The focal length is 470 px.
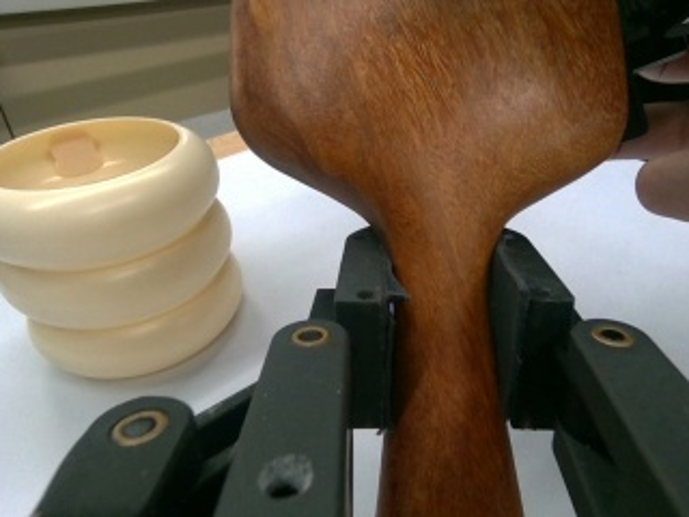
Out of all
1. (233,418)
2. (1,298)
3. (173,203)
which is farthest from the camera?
(1,298)

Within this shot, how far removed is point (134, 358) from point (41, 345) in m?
0.046

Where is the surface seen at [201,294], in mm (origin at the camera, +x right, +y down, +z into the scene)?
(-69, 17, 234)

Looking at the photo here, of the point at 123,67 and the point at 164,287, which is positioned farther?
the point at 123,67

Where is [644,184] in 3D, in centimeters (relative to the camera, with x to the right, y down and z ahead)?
(9.4, -2.3, 13.7)

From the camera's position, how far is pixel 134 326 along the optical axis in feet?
0.720

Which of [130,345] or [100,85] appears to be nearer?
[130,345]

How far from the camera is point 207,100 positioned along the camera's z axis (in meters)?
1.524

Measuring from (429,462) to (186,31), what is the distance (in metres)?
1.573

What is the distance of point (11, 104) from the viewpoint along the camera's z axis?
1260 mm

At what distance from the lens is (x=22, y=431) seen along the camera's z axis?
219mm

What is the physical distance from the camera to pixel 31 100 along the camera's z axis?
4.196 ft

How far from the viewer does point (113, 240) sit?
0.191 meters

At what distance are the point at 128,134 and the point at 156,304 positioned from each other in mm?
97

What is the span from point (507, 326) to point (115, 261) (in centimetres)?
17.4

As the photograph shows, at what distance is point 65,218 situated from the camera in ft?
0.604

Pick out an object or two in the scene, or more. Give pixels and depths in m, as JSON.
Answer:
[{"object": "pot", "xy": [91, 248], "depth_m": 0.190}]

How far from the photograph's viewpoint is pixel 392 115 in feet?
0.258
